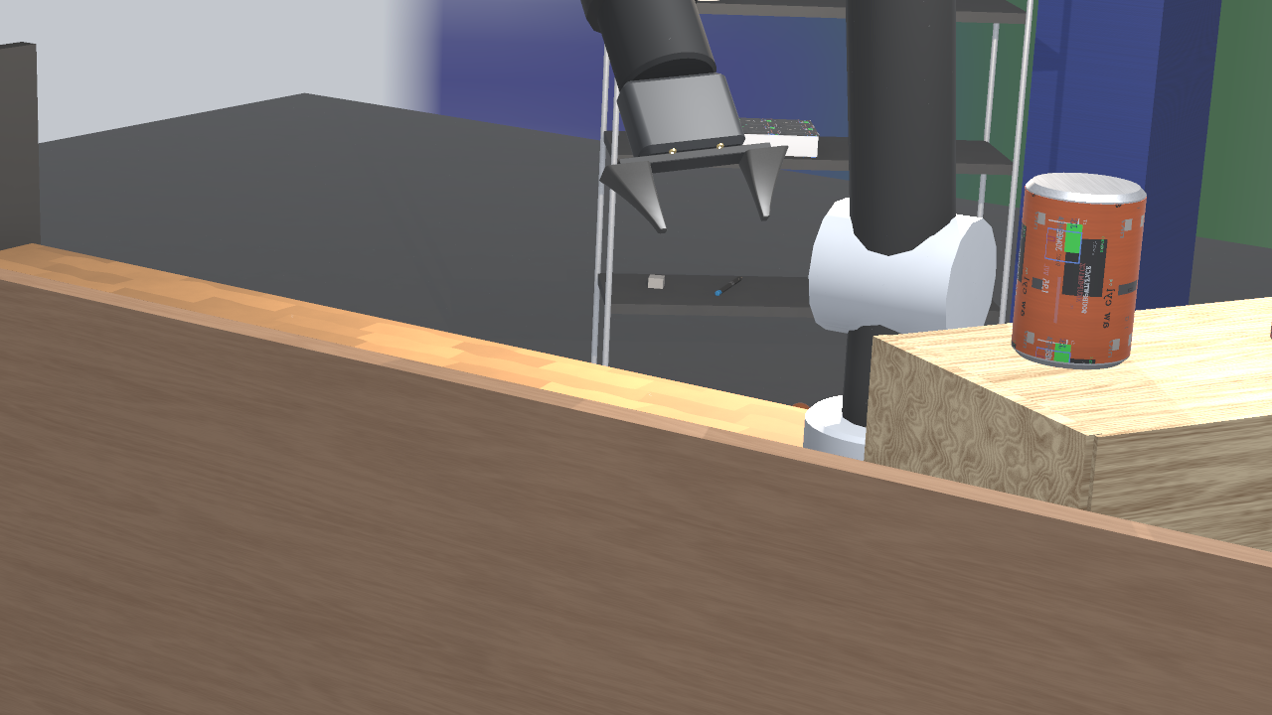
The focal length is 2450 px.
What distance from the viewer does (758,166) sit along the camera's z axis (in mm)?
1642

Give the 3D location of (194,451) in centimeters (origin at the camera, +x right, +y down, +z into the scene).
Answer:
(-25.9, 5.5, 143.6)

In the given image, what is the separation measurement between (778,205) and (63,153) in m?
1.966

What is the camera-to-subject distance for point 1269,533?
4.785 ft

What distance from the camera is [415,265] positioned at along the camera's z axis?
5668 millimetres

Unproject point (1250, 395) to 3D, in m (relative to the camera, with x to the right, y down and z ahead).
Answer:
(0.369, 0.023, 1.471)

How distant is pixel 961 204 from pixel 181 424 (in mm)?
5315

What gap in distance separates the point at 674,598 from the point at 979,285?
72.0 centimetres

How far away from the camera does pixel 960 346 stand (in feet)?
5.085

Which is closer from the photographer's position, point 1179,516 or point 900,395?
point 1179,516

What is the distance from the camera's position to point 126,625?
1.496 metres

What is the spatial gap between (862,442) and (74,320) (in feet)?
2.245

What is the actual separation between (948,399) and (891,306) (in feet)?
1.327

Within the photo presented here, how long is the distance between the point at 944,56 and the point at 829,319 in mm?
235

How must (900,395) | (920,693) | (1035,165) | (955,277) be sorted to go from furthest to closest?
(1035,165)
(955,277)
(900,395)
(920,693)

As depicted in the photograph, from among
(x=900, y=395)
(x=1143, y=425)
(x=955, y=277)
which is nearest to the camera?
(x=1143, y=425)

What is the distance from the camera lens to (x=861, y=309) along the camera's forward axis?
1908 mm

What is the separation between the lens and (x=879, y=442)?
156.6 cm

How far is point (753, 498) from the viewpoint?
4.063ft

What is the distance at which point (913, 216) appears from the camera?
1.872m

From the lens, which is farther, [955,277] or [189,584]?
[955,277]

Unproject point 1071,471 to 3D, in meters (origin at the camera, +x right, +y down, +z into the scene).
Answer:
(0.247, 0.065, 1.391)

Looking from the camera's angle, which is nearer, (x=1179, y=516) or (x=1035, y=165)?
(x=1179, y=516)
